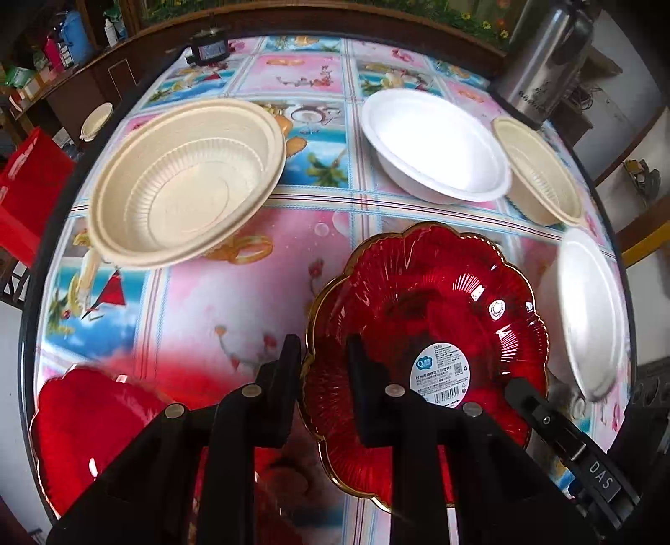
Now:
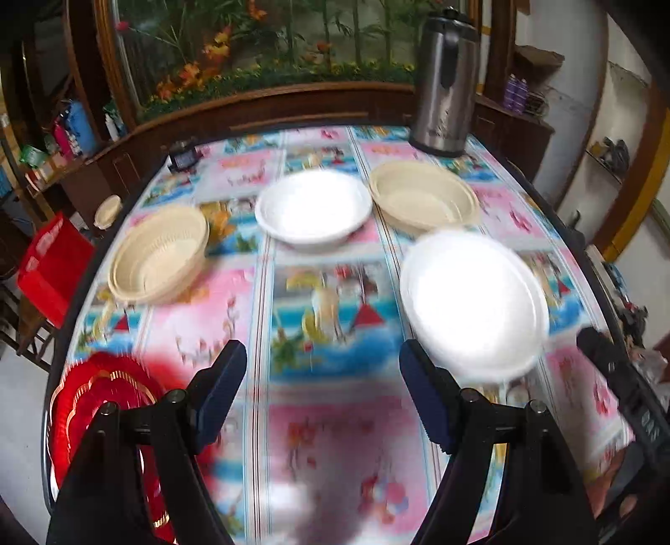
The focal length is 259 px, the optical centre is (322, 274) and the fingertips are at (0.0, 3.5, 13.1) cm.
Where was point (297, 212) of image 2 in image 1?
[412, 141]
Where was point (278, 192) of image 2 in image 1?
[384, 107]
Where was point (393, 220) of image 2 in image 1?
[520, 192]
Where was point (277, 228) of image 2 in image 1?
[393, 156]
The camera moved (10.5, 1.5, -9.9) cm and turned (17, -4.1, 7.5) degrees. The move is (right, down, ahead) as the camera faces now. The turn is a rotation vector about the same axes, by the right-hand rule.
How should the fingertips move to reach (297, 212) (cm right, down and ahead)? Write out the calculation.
Match in image 1: (412, 141)
Lens distortion: large, but it mostly cancels out here
Corrected for the turn = (412, 141) rotated by (-17, 4.1, -7.5) degrees = (411, 215)
Disparity in x = 411 - 297 = 114 px
Pixels from centre = 411 - 322 = 89 px
Depth = (focal length * move right - pixels from centre * move ahead) / disparity = (259 * 10.5 - 89 * (-9.9)) / 114 = (2719.5 - (-881.1)) / 114 = 3600.6 / 114 = 31.6 cm
Right of the camera ~ -3.2 cm
Down from the camera ~ -7.8 cm
Offset = (right, down, depth) - fingertips = (-3.2, -7.8, 31.6) - (0.0, 3.5, 13.1) = (-3.2, -11.3, 18.5) cm
Would the fingertips close on that exact spot? no
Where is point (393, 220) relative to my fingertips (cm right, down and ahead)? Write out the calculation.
Match in image 1: (520, 192)
Lens distortion: too large to triangulate
Depth ~ 28.9 cm
Right of the camera ~ 8.3 cm
Down from the camera ~ -6.3 cm
Offset = (right, down, depth) - fingertips = (8.3, -6.3, 28.9) - (0.0, 3.5, 13.1) = (8.3, -9.8, 15.8) cm
Would the fingertips close on that exact spot? no
